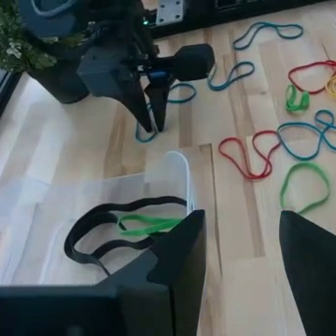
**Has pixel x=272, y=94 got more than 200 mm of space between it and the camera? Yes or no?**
yes

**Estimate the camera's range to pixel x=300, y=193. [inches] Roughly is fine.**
Maybe 12 in.

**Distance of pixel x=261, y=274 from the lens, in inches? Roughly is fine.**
Depth: 11 in.

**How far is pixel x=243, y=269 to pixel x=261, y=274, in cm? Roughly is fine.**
They're about 2 cm apart.

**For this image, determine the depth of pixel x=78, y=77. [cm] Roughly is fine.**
About 49 cm.

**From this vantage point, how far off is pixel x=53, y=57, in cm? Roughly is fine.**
It's 40 cm away.

